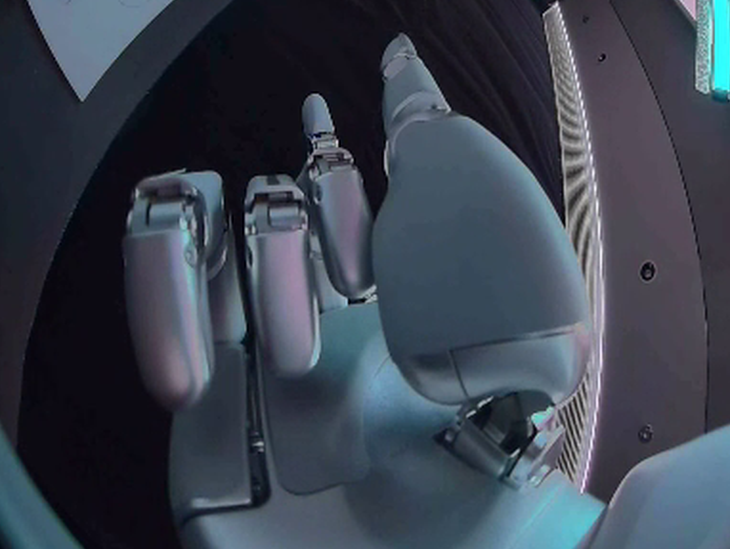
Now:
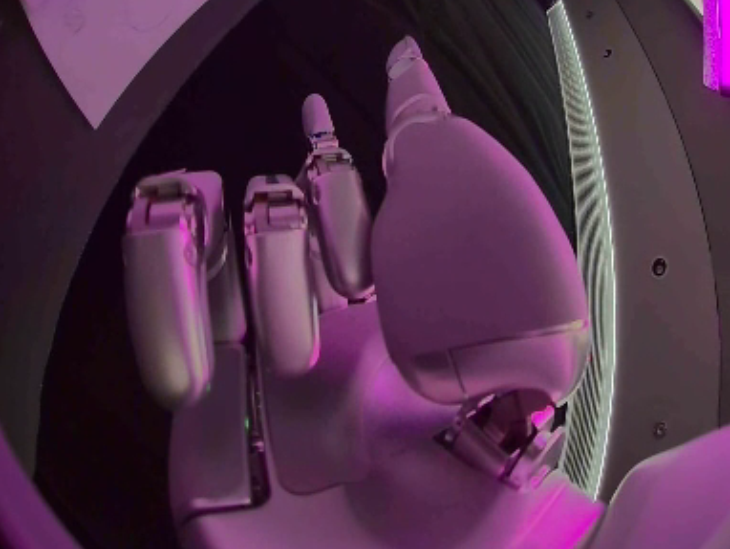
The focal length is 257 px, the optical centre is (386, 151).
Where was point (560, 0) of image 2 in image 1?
[557, 4]
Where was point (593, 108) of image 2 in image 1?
[586, 112]
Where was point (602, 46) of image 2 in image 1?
[597, 51]
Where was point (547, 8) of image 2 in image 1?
[543, 11]
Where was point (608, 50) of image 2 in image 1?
[603, 55]
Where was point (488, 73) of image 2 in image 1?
[481, 72]
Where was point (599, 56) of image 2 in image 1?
[593, 60]
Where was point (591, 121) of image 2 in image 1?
[583, 125]
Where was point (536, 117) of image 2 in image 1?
[528, 118]
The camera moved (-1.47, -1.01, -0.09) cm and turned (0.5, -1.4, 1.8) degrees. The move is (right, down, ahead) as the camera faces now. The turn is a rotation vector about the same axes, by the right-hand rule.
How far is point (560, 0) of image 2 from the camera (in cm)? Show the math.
Match in image 1: (557, 4)
Lens distortion: too large to triangulate
Depth ≈ 243.1 cm
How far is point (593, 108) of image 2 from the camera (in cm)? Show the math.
Match in image 1: (586, 112)
Lens distortion: too large to triangulate
Depth ≈ 158.7 cm
